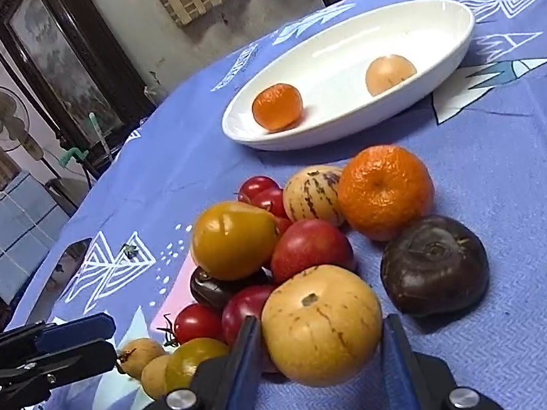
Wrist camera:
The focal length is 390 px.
Should the photographer's focus distance for the pale yellow round fruit @ column 320, row 321 be set nearer or farther compared with that for the speckled yellow fruit @ column 139, row 352?
Nearer.

Starting a slow downward pan at the top of the picture, which would a viewer see before the other: the speckled yellow fruit @ column 139, row 352 or the dark purple-brown fruit @ column 435, row 267?
The dark purple-brown fruit.

To turn away from the white plate @ column 428, row 32, should the wrist camera pan left or right?
Left.

To find the pale yellow round fruit @ column 320, row 321 in the image after spotting the dark purple-brown fruit @ column 435, row 267, should I look right or left?
Left.

After a horizontal flip of the picture, which one should I tell a viewer is the rightmost, the speckled yellow fruit @ column 139, row 352 or the pale yellow round fruit @ column 320, row 321?
The speckled yellow fruit.

If the image were rotated 180 degrees in its own plane, which side of the dark purple-brown fruit @ column 435, row 267 would the speckled yellow fruit @ column 139, row 352 be on, right or left?
Right.

